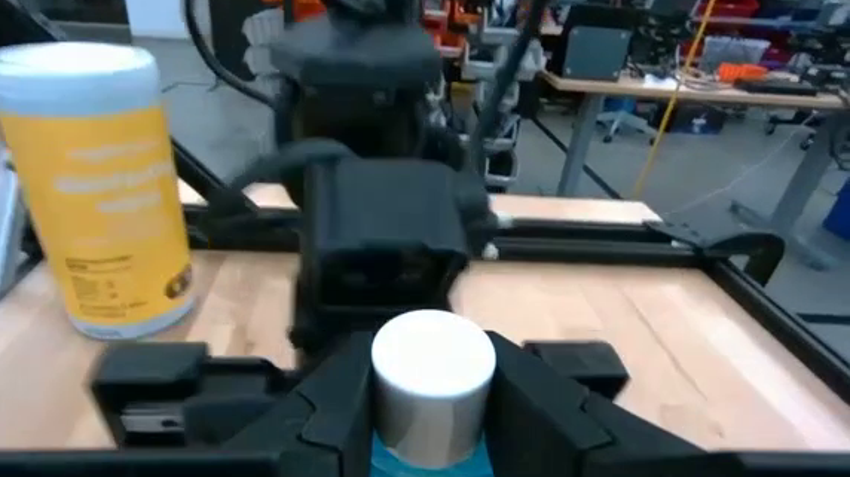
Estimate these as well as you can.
[INFO] the white cap @ (431, 348) len: 2.8 centimeters
[INFO] distance from camera to the white cap @ (431, 348): 8.6 centimeters
[INFO] the white cap @ (431, 348) aperture needed: 1.9 centimeters
